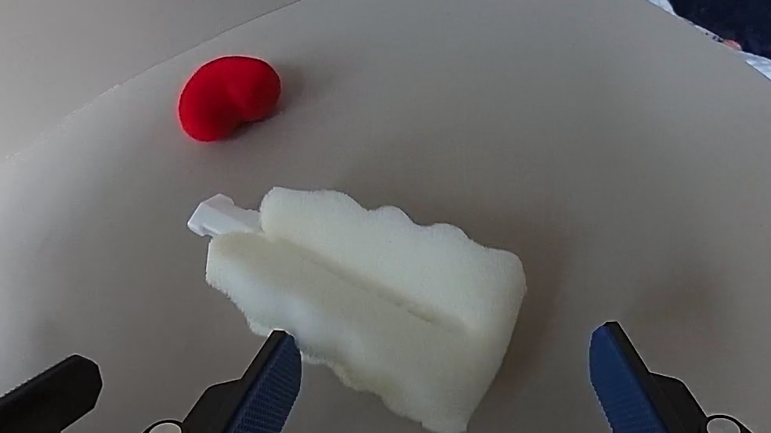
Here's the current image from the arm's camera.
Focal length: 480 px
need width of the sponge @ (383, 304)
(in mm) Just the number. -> 47
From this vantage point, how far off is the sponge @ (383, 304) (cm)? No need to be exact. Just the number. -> 12
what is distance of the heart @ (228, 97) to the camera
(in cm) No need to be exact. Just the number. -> 19
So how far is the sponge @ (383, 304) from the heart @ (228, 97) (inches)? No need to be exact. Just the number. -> 5
